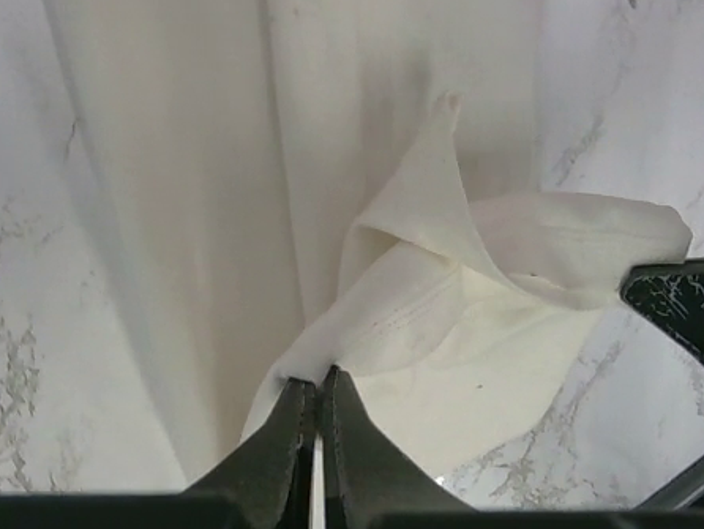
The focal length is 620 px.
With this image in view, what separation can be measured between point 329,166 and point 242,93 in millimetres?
42

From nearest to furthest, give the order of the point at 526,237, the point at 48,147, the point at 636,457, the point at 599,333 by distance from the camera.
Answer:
the point at 48,147 → the point at 526,237 → the point at 599,333 → the point at 636,457

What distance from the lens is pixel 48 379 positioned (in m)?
0.200

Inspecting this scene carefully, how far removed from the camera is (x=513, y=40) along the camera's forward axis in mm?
262

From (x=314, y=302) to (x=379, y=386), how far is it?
50mm

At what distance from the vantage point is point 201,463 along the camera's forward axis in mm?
242

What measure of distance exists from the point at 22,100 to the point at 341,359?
11.7 centimetres

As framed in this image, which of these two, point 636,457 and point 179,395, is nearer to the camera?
point 179,395

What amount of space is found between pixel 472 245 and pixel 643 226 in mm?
68

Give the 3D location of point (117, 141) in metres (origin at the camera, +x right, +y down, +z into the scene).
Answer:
(-0.073, -0.038, 0.191)

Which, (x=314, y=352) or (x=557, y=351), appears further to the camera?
(x=557, y=351)

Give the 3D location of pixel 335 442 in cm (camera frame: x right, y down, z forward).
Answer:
(-0.3, 2.8, 9.4)

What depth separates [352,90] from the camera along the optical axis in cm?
22.7

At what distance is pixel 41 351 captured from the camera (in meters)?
0.197

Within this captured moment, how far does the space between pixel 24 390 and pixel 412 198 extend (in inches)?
5.54

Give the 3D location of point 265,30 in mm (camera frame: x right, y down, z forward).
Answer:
(-28, -74, 200)

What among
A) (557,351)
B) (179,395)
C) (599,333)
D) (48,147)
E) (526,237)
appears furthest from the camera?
(599,333)

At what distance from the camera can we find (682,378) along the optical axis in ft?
1.415

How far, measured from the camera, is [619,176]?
12.83 inches

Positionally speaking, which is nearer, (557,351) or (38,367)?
(38,367)

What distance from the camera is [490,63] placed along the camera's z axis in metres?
0.258

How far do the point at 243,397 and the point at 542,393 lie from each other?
0.124 metres

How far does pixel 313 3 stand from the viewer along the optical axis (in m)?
0.209
